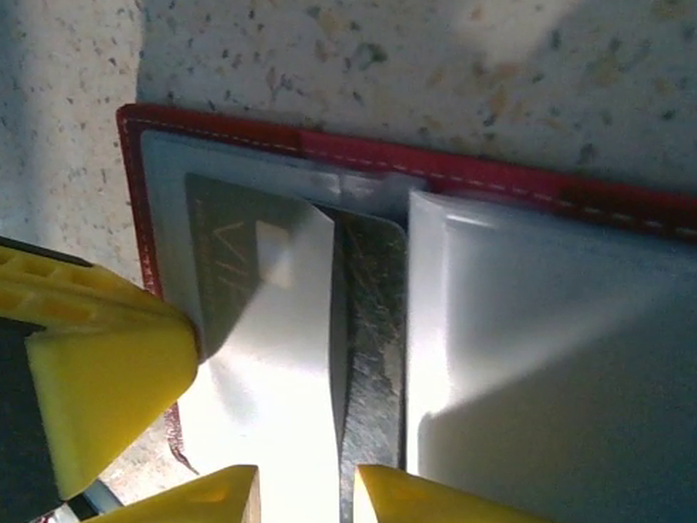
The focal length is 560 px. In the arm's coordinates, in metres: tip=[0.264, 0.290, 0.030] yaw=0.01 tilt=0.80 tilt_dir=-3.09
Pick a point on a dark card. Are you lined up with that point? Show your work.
Dark card: at (368, 351)
Going straight down, the gripper lands at: (366, 445)
Error right in the image ≈ -0.001 m
Error up in the image ≈ 0.021 m
Image right, in the arm's axes = (cos(yaw), sin(yaw)) = (cos(0.01), sin(0.01)) = (1.000, 0.010)
Image up, in the arm's axes = (-sin(yaw), cos(yaw)) = (-0.010, 1.000)
Move = error right * image right + error up * image up = -0.001 * (1.000, 0.010) + 0.021 * (-0.010, 1.000) = (-0.001, 0.021) m
Goal = tip + move = (0.264, 0.290) + (-0.001, 0.021) = (0.263, 0.311) m
Distance to move = sqrt((-0.001)^2 + 0.021^2) = 0.021 m
Lined up (within 0.02 m)? 0.021 >= 0.02, so no
